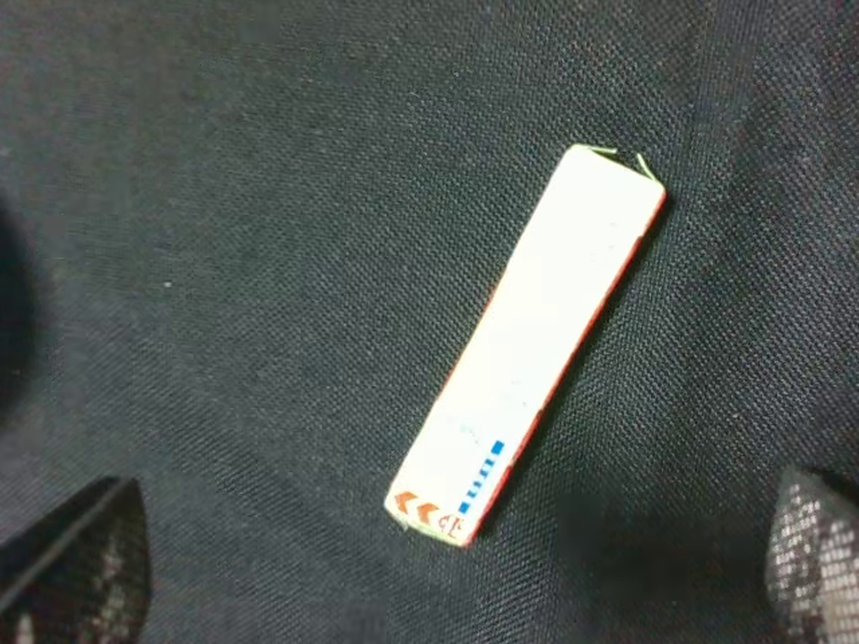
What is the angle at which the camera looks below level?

77°

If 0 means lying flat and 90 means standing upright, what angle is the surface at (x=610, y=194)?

1°

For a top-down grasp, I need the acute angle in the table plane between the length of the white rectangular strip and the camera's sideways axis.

64°

